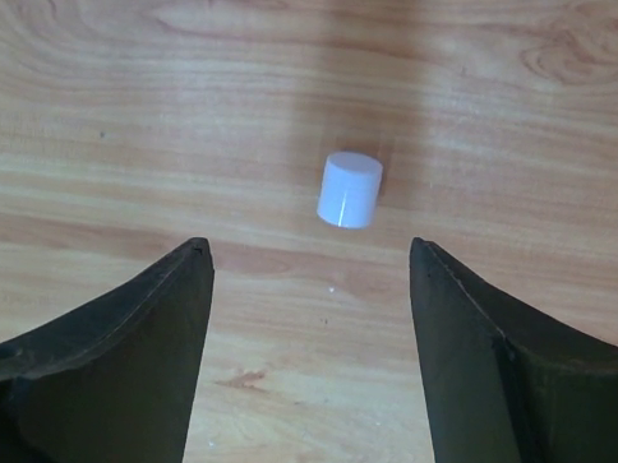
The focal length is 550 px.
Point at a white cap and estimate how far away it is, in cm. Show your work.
Position in the image: (350, 172)
Edge pixels: (342, 226), (356, 153)
Span in the image = √((356 − 342)² + (226 − 153)²) = 74 px
True span ≈ 2.6 cm
Distance = focal length × true span / span in the image = 550 × 2.6 / 74 = 19.3 cm
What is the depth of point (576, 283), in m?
0.213
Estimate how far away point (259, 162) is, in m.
0.203
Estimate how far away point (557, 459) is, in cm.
6.0
